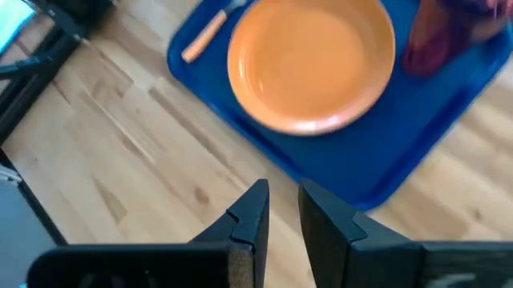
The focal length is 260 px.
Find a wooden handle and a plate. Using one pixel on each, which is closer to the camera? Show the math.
Wooden handle: at (196, 46), depth ~ 47.1 cm
Plate: at (313, 49), depth ~ 41.9 cm
Comparison: 41.9 < 47.1
Answer: plate
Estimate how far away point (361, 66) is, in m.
0.393
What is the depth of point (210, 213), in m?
0.431
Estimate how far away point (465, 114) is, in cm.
35.7
